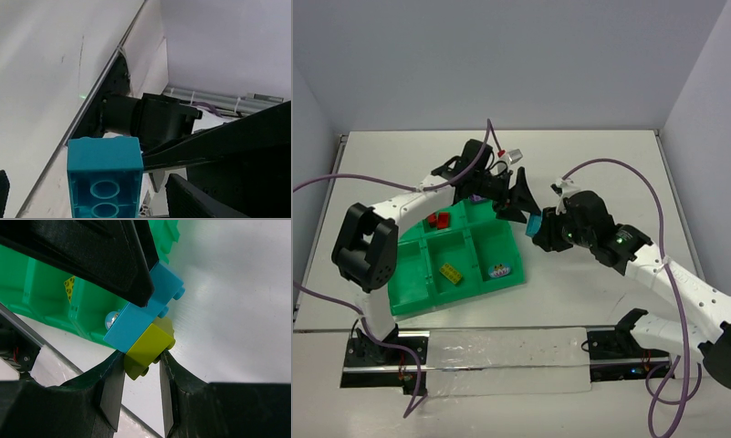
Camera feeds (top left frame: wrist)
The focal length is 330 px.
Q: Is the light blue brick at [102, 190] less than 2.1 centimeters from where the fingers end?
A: Yep
